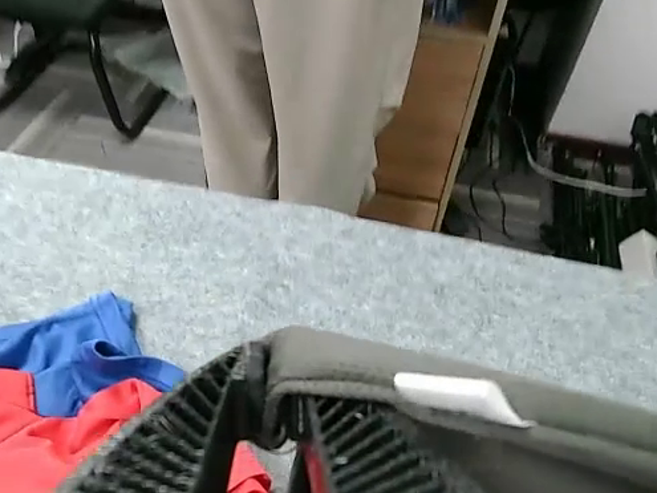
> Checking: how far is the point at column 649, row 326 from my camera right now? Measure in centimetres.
about 52.5 cm
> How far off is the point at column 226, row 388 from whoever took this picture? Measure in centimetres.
about 11.0 cm
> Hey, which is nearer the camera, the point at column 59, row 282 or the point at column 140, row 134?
the point at column 59, row 282
